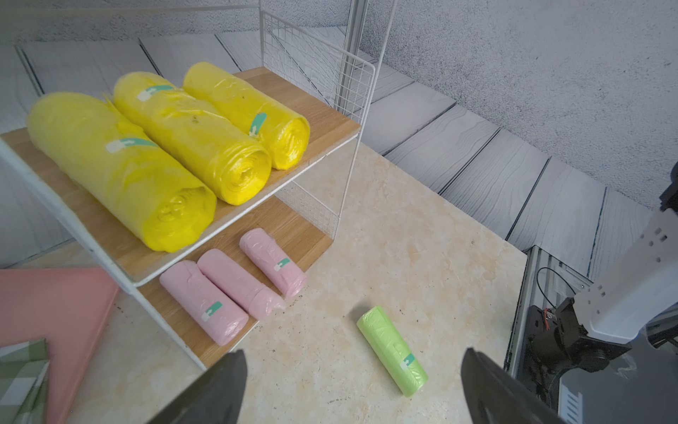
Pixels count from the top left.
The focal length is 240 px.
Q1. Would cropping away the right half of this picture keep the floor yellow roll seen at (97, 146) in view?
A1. Yes.

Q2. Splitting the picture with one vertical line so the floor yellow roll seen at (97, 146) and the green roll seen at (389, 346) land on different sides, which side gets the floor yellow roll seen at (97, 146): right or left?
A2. Left.

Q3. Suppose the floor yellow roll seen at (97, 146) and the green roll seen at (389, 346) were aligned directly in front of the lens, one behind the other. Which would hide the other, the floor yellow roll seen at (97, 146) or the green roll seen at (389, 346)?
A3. The floor yellow roll.

